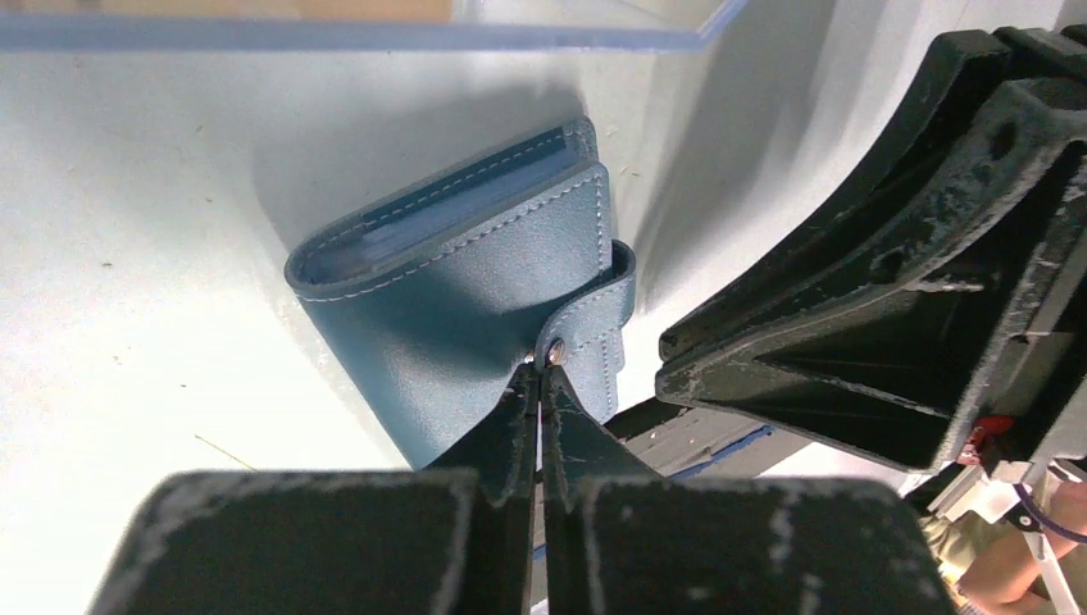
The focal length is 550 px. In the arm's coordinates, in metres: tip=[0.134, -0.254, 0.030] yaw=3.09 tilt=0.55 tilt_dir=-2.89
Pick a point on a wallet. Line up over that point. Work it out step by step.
Wallet: pixel (465, 282)
Going straight down, the gripper lands at: (502, 327)
Error right in the picture ≈ -0.016 m
Error up in the picture ≈ 0.035 m
Picture right, in the arm's axes = (cos(yaw), sin(yaw)) = (cos(3.09), sin(3.09)) = (-0.999, 0.052)
Picture up, in the arm's axes = (-sin(yaw), cos(yaw)) = (-0.052, -0.999)
Move = error right · picture right + error up · picture up = -0.016 · (-0.999, 0.052) + 0.035 · (-0.052, -0.999) = (0.014, -0.036) m
Goal = tip + move = (0.134, -0.254) + (0.014, -0.036) = (0.148, -0.290) m
Length of the move = √(0.014² + (-0.036)²) = 0.039 m
Lined up already (within 0.02 m)? 0.039 ≥ 0.02, so no
